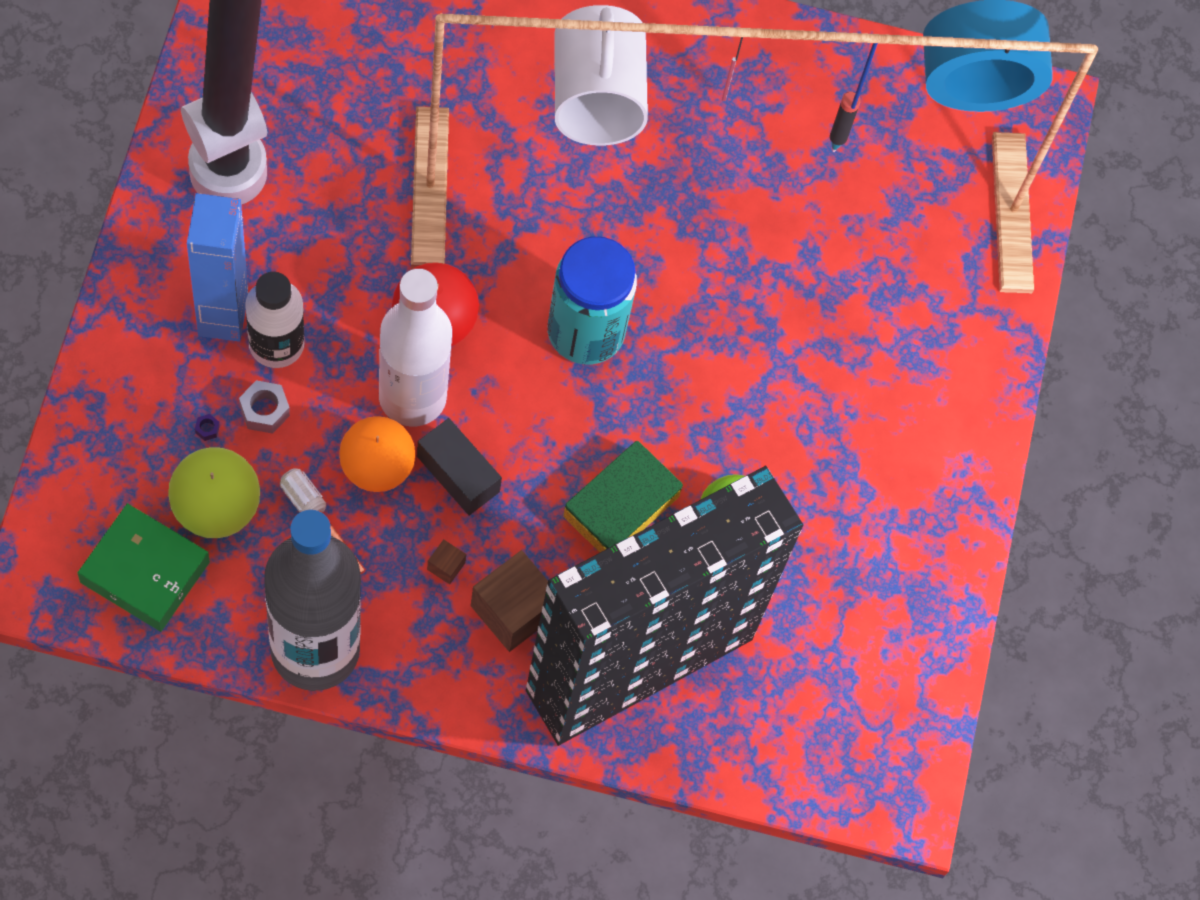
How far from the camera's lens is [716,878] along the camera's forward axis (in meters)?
3.220

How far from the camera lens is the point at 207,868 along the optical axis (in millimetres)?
3176

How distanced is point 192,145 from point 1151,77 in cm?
159.0

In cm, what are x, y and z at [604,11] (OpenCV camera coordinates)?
(0.4, -35.9, 229.8)

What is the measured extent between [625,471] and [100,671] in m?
1.038

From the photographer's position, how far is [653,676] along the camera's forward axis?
2.332 meters

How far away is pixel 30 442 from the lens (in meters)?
2.432

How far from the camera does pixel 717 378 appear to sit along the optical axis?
250.7cm

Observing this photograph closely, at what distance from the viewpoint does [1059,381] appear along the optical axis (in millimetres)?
3486

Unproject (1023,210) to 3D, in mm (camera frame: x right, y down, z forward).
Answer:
(390, -220, 2581)

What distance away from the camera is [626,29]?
227.4 centimetres

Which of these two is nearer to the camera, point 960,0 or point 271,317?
point 271,317

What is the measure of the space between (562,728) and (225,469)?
1.177 feet

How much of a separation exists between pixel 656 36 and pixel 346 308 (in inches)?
15.87

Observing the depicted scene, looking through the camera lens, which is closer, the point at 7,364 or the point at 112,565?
the point at 112,565

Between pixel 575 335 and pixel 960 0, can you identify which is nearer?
pixel 575 335

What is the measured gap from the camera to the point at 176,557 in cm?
237.4
